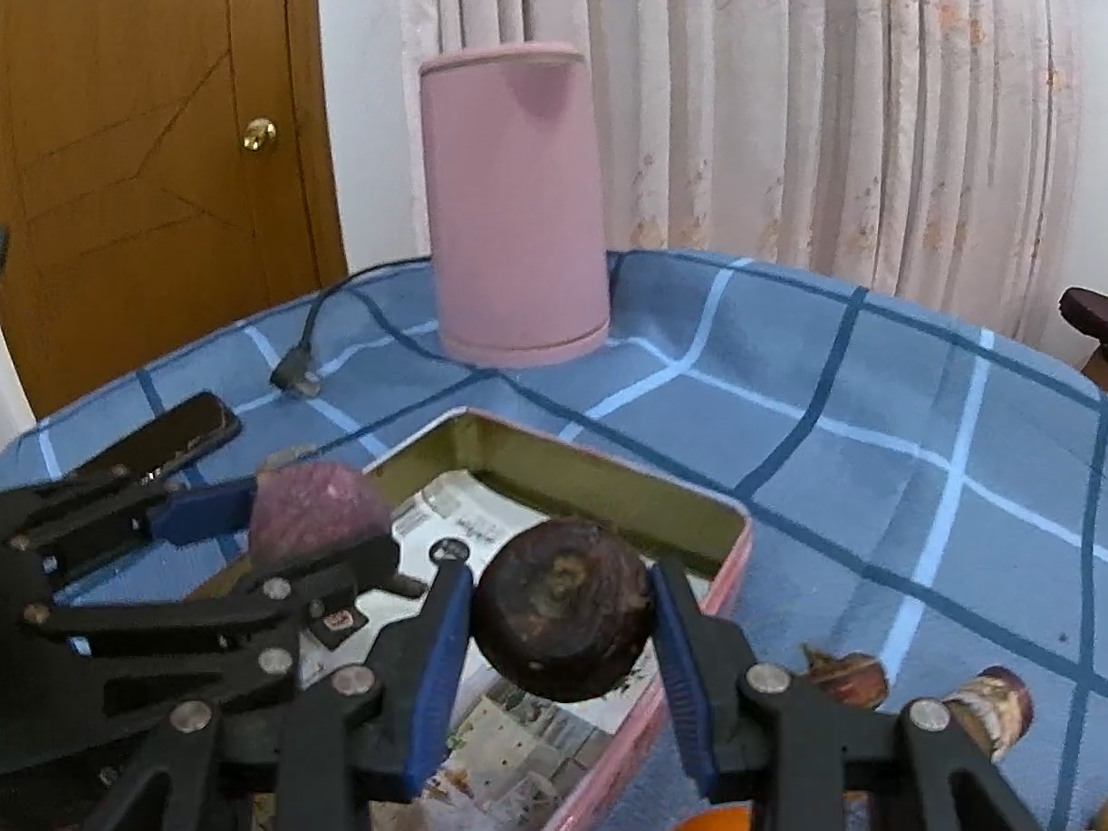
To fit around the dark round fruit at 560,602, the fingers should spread 36 mm.
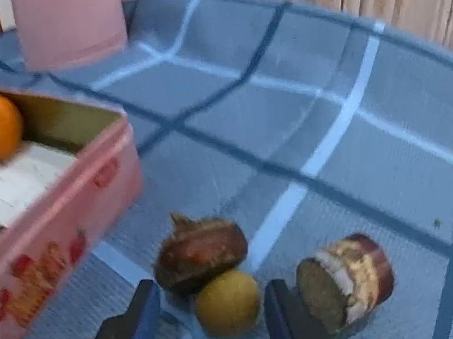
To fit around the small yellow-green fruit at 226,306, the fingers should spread 26 mm.
